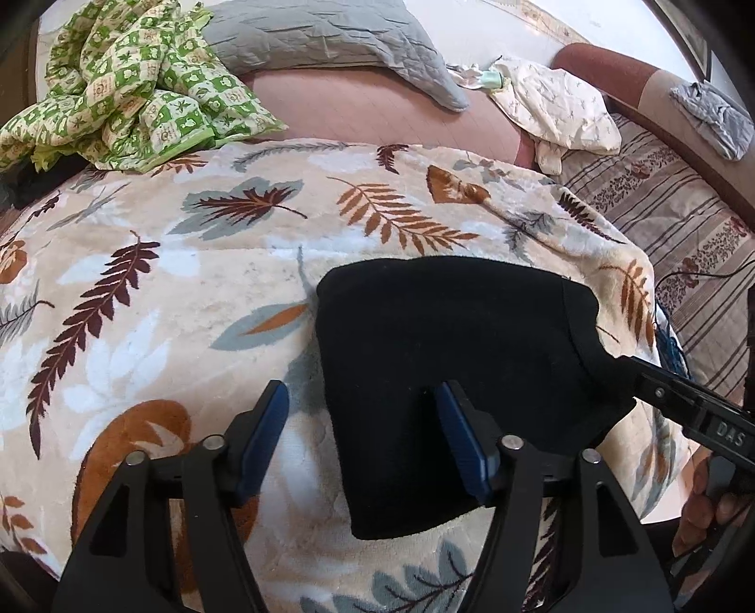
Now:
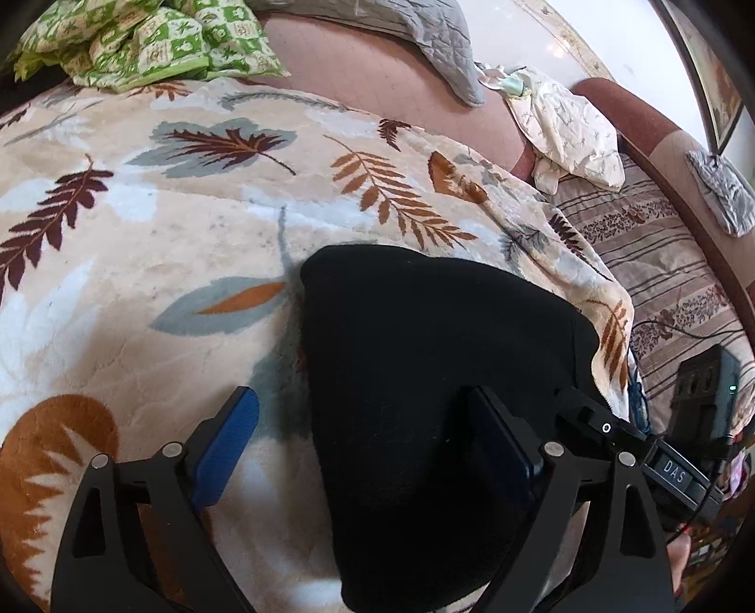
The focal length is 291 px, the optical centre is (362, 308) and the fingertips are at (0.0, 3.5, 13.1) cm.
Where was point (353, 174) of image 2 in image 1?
[356, 206]
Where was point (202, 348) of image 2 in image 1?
[249, 357]
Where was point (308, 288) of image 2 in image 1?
[320, 304]
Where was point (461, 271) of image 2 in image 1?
[435, 267]
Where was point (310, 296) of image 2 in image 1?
[320, 310]
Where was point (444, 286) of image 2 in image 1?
[427, 282]
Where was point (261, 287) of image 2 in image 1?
[289, 310]
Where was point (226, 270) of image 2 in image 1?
[261, 301]
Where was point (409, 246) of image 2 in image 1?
[411, 256]
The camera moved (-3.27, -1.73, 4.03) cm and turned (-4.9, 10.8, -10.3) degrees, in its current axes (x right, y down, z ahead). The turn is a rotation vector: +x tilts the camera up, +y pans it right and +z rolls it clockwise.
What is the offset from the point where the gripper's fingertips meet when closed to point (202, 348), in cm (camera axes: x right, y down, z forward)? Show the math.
In image 1: (249, 357)
Lens distortion: significant, but it mostly cancels in the depth
Corrected for the turn = (249, 357) rotated by (4.9, -10.8, 10.3) degrees = (176, 307)
Parallax in y = 307 − 348 = -41 px
Pixels from centre = 307 − 308 = -1 px
Depth = (focal length × move down − pixels from centre × move ahead) ÷ parallax = (291 × (-1.73) − (-1) × 4.03) ÷ (-41) = (-503.43 − (-4.03)) ÷ (-41) = -499.4 ÷ (-41) = 12.2 cm
Right of the camera ≈ -7.6 cm
Down from the camera ≈ 1.9 cm
Offset = (right, down, depth) − fingertips = (-7.6, 1.9, 12.2) − (0.0, 3.5, 13.1) = (-7.6, -1.6, -0.9) cm
Between the fingers? no
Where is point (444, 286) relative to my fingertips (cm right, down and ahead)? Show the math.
In image 1: (427, 282)
Lens distortion: small
Corrected for the turn = (427, 282) rotated by (4.9, -10.8, 10.3) degrees = (377, 265)
Parallax in x = 377 − 444 = -67 px
Pixels from centre = 377 − 362 = 15 px
Depth = (focal length × move right − pixels from centre × move ahead) ÷ parallax = (291 × (-3.27) − 15 × 4.03) ÷ (-67) = (-951.57 − 60.45) ÷ (-67) = -1012.02 ÷ (-67) = 15.1 cm
Right of the camera ≈ 4.4 cm
Down from the camera ≈ -1.2 cm
Offset = (right, down, depth) − fingertips = (4.4, -1.2, 15.1) − (0.0, 3.5, 13.1) = (4.4, -4.7, 2.0) cm
Between the fingers? no
